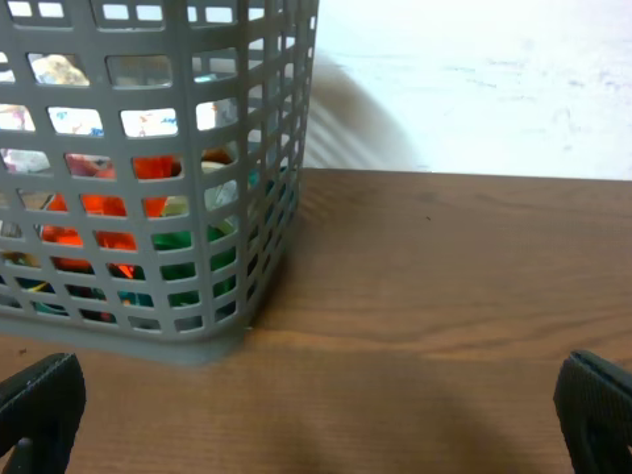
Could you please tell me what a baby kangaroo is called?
A joey.

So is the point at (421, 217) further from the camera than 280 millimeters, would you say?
Yes.

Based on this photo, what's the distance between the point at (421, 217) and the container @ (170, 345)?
320 millimeters.

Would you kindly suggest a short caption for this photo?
Gray basket on a wooden surface

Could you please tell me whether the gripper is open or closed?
It is open.

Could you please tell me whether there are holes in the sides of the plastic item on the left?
Yes, there are.

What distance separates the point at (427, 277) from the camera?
407 millimeters.

